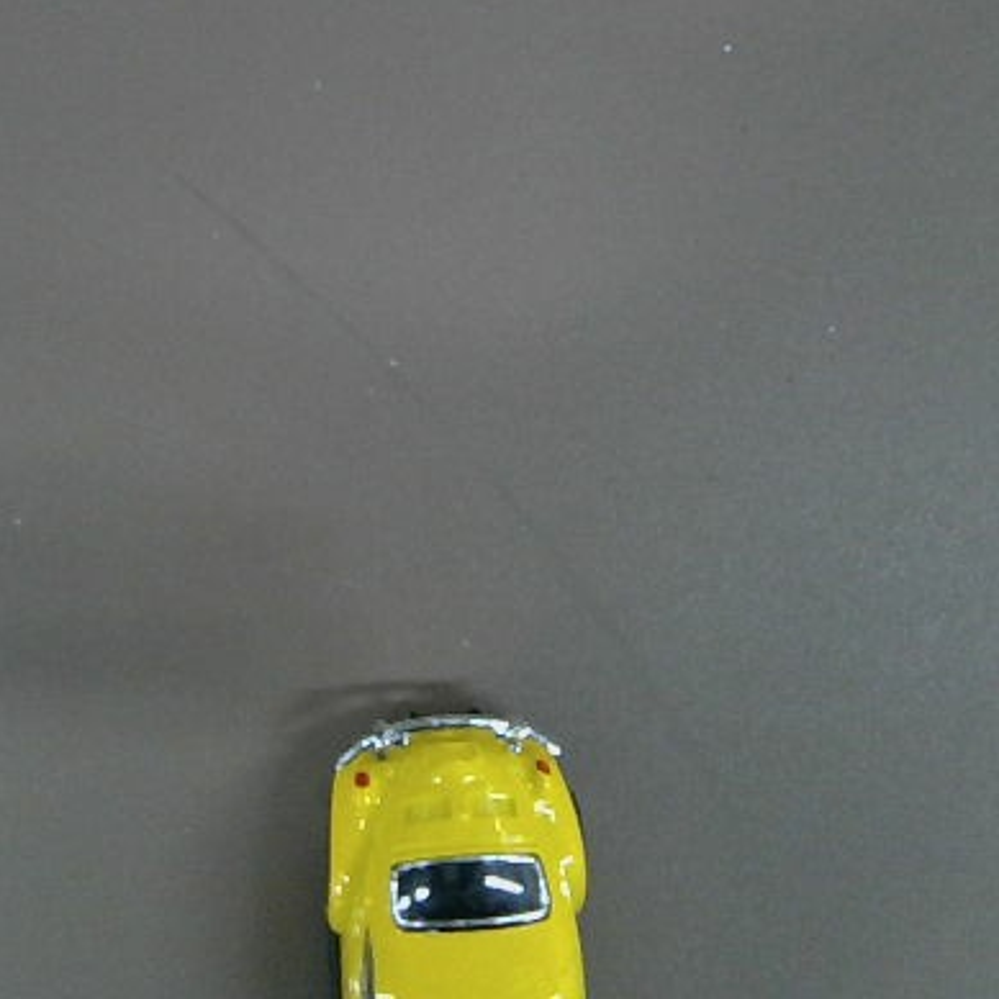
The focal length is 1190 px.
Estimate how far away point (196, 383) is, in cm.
23.0
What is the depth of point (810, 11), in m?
0.233
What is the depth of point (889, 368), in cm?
23.6
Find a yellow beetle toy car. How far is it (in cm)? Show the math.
Position in the image: (460, 877)
Endpoints: (330, 856), (584, 856)
Size in the image = 584 − 330 = 254 px
True size ≈ 4.6 cm
Distance = focal length × true size ÷ size in the image = 1190 × 4.6 ÷ 254 = 21.6 cm
